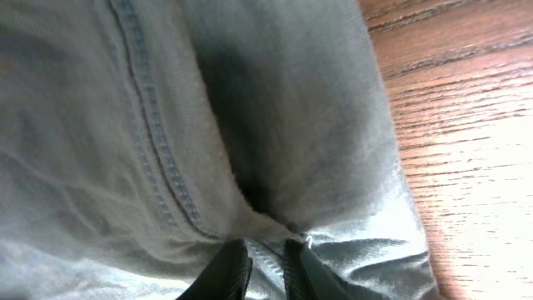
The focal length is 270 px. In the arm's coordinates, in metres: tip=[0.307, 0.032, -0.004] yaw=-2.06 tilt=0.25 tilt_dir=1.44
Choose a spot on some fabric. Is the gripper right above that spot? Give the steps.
Fabric: pixel (196, 132)
Where the gripper would land: (263, 248)
Error right in the picture ≈ -0.019 m
Error up in the picture ≈ 0.044 m
Picture right, in the arm's axes = (cos(yaw), sin(yaw)) = (cos(-2.06), sin(-2.06)) = (-0.470, -0.883)
Picture up, in the arm's axes = (-sin(yaw), cos(yaw)) = (0.883, -0.470)
Move = error right × picture right + error up × picture up = -0.019 × (-0.470, -0.883) + 0.044 × (0.883, -0.470) = (0.048, -0.004) m
Goal = tip + move = (0.307, 0.032) + (0.048, -0.004) = (0.355, 0.028) m
Length of the move = √(0.048² + (-0.004)²) = 0.048 m
Lined up (within 0.02 m)? 0.048 ≥ 0.02, so no
